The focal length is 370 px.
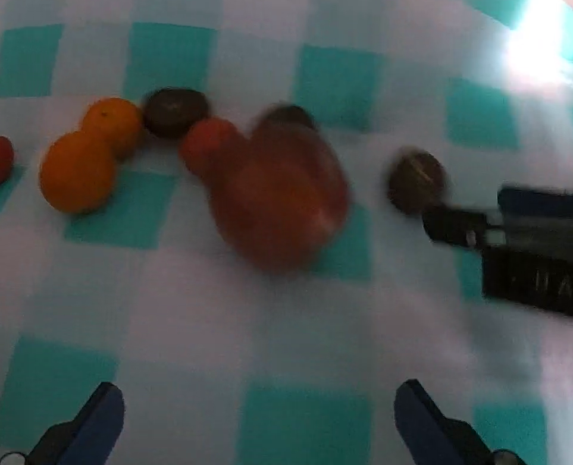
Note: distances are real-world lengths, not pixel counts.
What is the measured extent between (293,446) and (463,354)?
90 millimetres

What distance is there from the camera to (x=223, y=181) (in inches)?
5.69

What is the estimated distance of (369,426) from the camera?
0.13m

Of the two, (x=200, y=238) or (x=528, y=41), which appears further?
(x=528, y=41)

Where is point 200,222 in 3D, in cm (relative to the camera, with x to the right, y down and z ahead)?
(-4.1, -0.6, 17.4)

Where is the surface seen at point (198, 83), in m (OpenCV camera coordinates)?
(-0.053, -0.094, 0.211)

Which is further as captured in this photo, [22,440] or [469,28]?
[469,28]

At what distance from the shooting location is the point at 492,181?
0.654ft

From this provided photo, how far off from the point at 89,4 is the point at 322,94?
16.6 cm

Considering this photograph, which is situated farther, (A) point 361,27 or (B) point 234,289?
(A) point 361,27

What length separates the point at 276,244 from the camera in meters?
0.14

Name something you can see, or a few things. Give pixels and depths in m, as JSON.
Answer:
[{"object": "large red apple", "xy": [279, 193], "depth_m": 0.137}, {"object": "lone dark fruit", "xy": [415, 181], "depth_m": 0.198}, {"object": "teal-and-white checked cloth", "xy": [202, 325], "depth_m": 0.142}]

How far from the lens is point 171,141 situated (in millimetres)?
203

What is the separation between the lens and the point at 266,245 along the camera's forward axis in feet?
0.47

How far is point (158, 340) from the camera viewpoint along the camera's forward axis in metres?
0.14

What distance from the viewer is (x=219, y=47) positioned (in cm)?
20.7

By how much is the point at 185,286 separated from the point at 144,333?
27mm

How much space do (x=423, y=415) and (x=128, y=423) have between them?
0.10m
